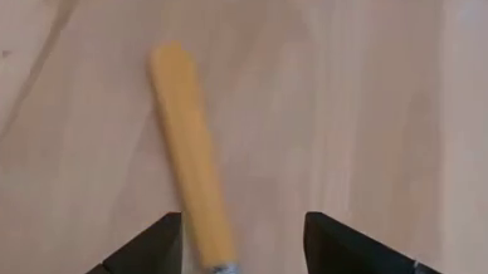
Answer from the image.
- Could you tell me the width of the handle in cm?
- 1.6 centimetres
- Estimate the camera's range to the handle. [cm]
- 16.5 centimetres
